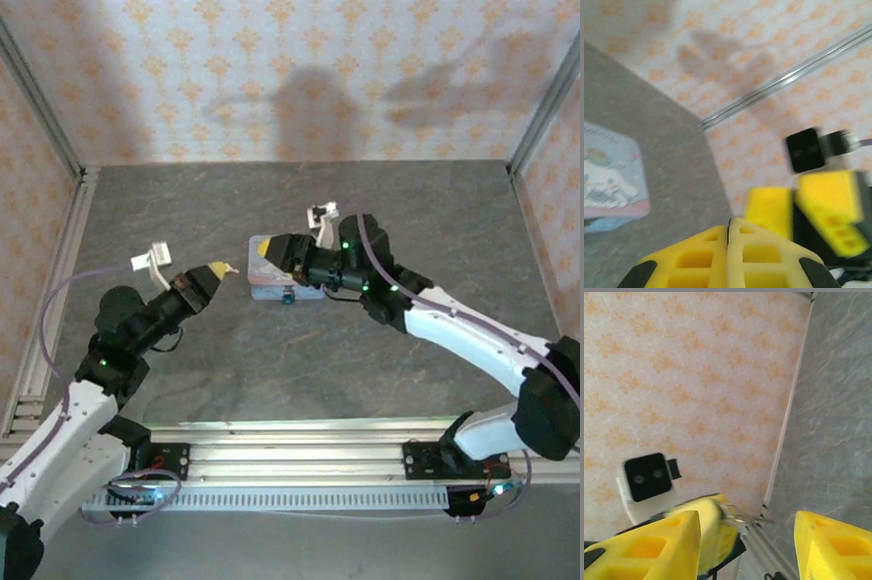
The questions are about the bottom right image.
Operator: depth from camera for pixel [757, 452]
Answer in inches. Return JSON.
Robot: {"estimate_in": 27.9}
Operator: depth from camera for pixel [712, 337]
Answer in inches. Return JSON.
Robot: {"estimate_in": 25.1}
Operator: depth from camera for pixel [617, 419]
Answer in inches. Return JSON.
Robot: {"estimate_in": 23.5}
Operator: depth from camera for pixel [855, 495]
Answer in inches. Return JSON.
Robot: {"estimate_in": 14.3}
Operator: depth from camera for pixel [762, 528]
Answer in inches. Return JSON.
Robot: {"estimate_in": 25.1}
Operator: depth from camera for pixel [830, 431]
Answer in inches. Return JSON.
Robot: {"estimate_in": 17.7}
